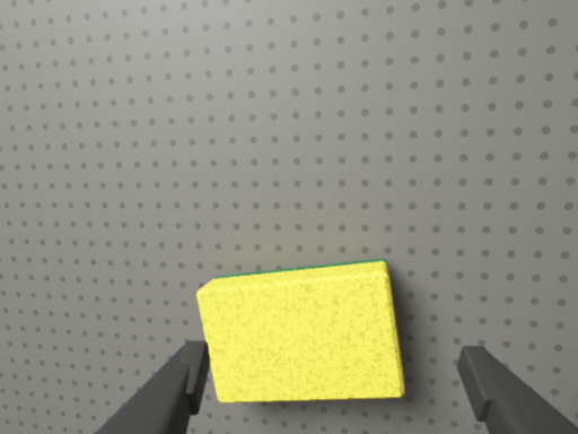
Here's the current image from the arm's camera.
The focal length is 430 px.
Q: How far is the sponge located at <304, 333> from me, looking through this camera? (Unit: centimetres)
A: The camera is separated from the sponge located at <304, 333> by 24.3 cm.
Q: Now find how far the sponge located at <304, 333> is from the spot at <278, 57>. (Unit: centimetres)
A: The real-world distance between the spot at <278, 57> and the sponge located at <304, 333> is approximately 15.9 cm.
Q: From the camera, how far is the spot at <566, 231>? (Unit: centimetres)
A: The z-distance from the camera to the spot at <566, 231> is 23.2 cm.
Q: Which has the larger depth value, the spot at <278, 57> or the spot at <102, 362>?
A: Given the spot at <278, 57> and the spot at <102, 362>, the farther one from the lens is the spot at <102, 362>.
